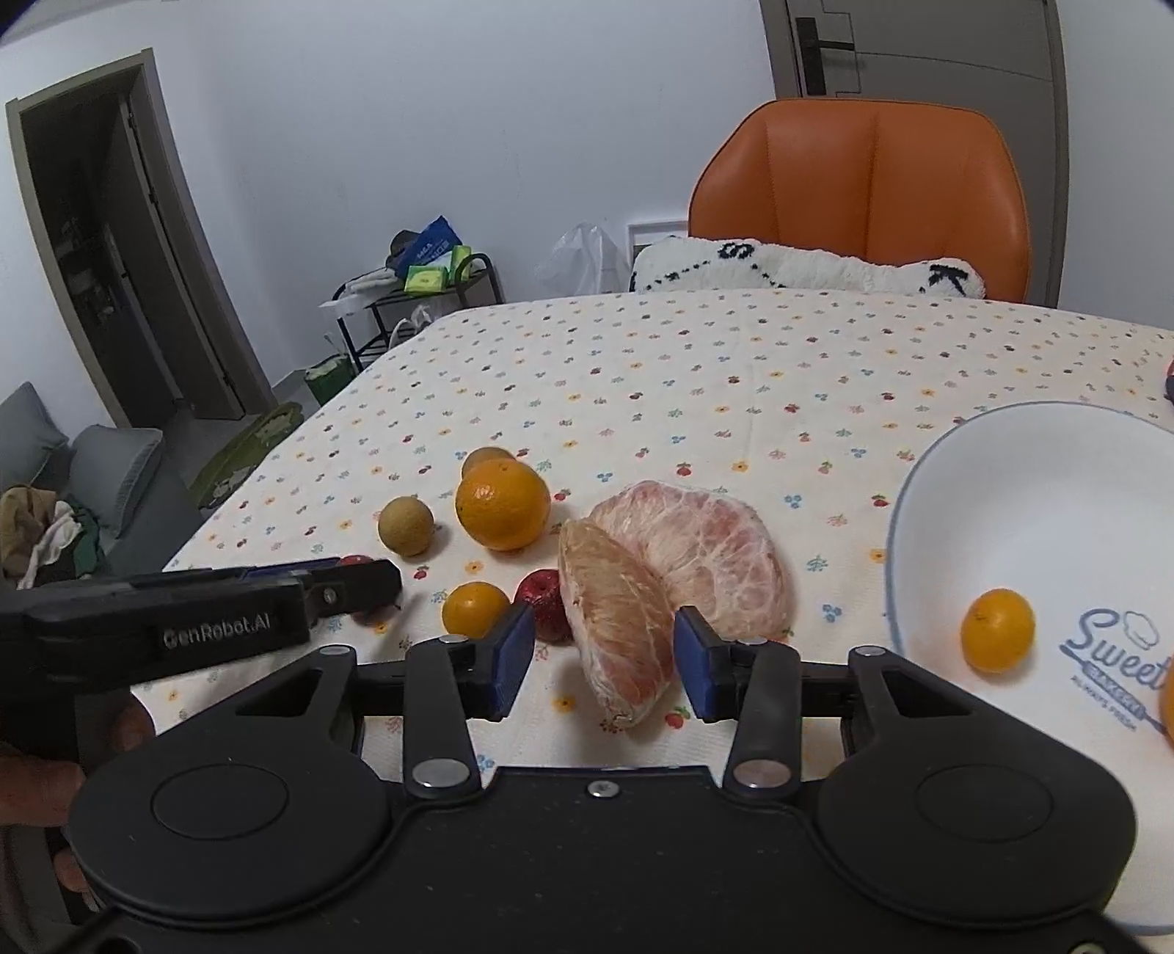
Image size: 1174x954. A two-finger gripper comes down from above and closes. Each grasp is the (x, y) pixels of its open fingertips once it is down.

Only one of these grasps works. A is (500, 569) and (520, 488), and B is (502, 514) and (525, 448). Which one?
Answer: A

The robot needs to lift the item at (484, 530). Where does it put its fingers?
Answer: [[440, 564], [569, 481]]

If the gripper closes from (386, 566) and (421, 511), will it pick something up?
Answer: Yes

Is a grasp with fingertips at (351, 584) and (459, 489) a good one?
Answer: Yes

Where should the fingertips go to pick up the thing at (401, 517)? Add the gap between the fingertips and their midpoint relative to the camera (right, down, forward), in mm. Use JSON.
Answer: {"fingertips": [[368, 591], [446, 490]], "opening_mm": 67, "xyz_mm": [-89, 24, 240]}

